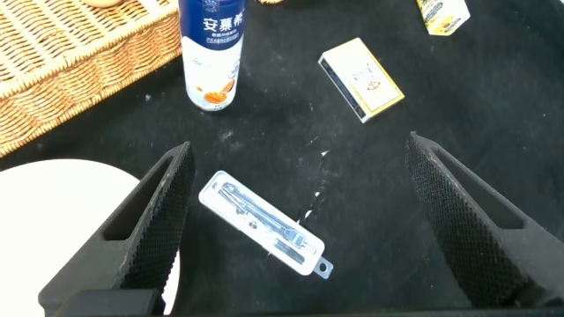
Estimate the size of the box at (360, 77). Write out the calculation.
Actual span ≈ 9.6 cm
Edges: (338, 47), (383, 109)
Span in the image = √((383 − 338)² + (109 − 47)²) = 77 px
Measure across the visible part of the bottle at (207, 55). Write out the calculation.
Actual span ≈ 4.6 cm
Edges: (182, 55), (240, 55)
Span in the image = 240 − 182 = 58 px
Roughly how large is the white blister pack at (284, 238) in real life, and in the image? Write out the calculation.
Actual span ≈ 14.4 cm
Edges: (207, 183), (330, 271)
Span in the image = √((330 − 207)² + (271 − 183)²) = 151 px
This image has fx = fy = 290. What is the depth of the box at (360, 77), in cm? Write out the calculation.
Distance from the camera = focal length × actual span / span in the image = 290 × 9.6 / 77 = 36.2 cm
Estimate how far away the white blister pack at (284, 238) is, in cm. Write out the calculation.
Distance from the camera = focal length × actual span / span in the image = 290 × 14.4 / 151 = 27.7 cm
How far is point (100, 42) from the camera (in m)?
0.229
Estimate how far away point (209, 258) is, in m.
0.252
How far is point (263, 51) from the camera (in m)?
0.344
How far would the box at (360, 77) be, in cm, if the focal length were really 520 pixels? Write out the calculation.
Distance from the camera = focal length × actual span / span in the image = 520 × 9.6 / 77 = 64.8 cm
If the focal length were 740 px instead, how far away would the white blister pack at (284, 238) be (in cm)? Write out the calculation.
Distance from the camera = focal length × actual span / span in the image = 740 × 14.4 / 151 = 70.6 cm
